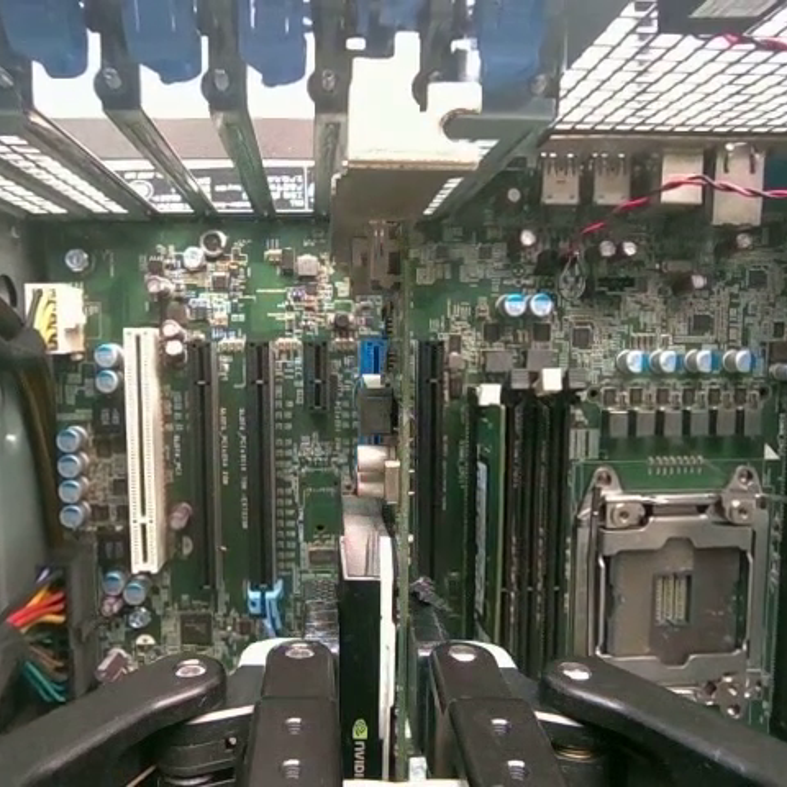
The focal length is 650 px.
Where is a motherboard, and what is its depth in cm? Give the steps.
Position in the image: (594, 381)
Endpoints: (57, 387), (783, 461)
Size in the image = √((783 - 57)² + (461 - 387)²) = 730 px
Real size ≈ 27.4 cm
Distance from the camera = focal length × real size / size in the image = 650 × 27.4 / 730 = 24.4 cm
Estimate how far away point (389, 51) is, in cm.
12.2
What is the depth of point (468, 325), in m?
0.237
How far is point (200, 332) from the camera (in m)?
0.233
